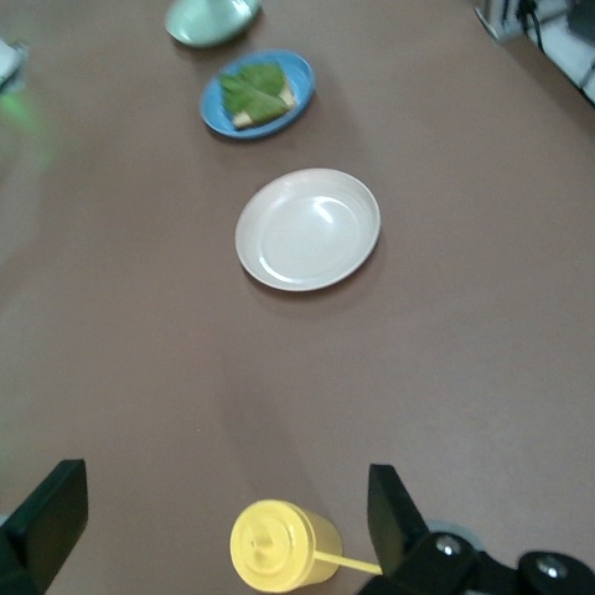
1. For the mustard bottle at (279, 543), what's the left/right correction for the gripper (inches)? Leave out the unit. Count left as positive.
-0.9
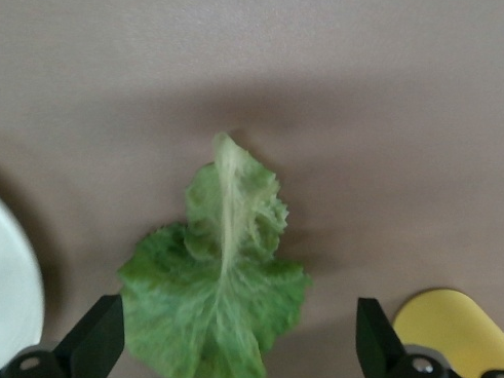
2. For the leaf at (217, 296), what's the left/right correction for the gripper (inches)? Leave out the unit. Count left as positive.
+0.8
